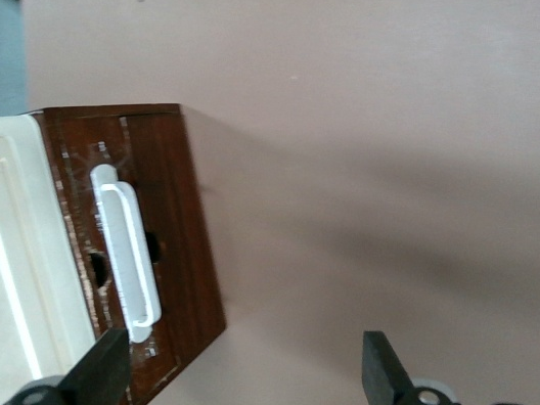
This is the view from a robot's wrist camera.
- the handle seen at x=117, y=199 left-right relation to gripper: left
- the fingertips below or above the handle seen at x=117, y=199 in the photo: below
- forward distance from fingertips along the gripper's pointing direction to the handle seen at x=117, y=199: 273 mm
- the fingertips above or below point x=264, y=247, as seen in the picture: below
